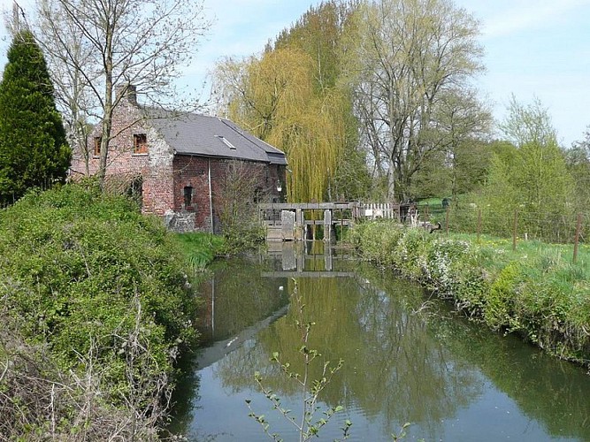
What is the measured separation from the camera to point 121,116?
26062mm

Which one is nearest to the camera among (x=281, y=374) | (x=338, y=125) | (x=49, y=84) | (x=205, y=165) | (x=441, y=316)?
(x=281, y=374)

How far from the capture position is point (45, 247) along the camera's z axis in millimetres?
6965

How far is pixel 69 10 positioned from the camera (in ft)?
50.5

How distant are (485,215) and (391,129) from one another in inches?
452

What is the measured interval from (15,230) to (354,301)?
28.1 ft

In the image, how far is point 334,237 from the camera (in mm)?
32656

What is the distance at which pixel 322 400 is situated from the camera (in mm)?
7684

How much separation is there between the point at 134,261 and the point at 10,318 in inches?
78.9

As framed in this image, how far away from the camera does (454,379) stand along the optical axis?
8664mm

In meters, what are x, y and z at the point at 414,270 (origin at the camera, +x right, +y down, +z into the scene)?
(3.24, 1.35, 16.22)

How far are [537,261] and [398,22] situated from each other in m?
21.0

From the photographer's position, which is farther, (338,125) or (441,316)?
(338,125)

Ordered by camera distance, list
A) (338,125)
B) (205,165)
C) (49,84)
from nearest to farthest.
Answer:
1. (49,84)
2. (205,165)
3. (338,125)

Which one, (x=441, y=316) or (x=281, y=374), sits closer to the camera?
(x=281, y=374)

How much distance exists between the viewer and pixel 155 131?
2564 cm

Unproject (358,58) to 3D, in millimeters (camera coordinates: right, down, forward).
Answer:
(3149, -8025, 29594)

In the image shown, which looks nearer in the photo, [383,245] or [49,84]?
[49,84]

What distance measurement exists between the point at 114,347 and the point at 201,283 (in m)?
11.3

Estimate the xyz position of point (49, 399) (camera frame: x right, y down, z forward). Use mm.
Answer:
(-1917, 1395, 4684)

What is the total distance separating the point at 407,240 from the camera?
698 inches

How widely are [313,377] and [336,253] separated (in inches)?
693

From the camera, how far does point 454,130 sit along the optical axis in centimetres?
3100
